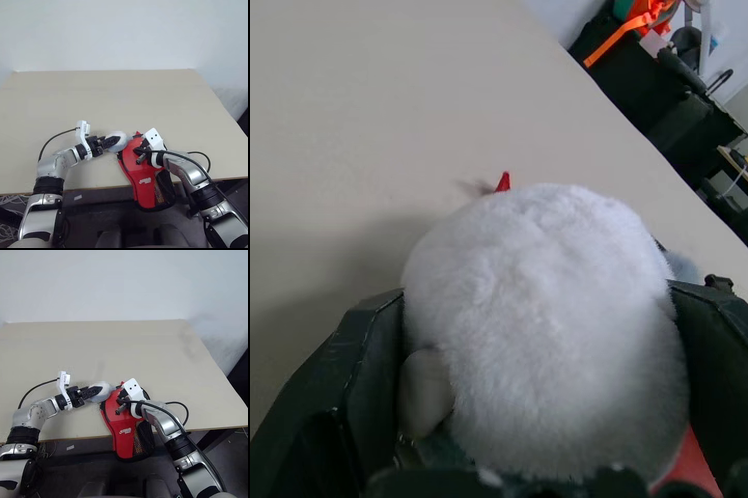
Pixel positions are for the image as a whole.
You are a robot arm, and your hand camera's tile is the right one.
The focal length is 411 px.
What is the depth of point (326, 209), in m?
0.131
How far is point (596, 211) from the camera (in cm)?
9.7
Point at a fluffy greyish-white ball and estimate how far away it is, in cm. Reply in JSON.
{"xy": [542, 311], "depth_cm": 7.8}
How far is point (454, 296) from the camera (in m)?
0.082
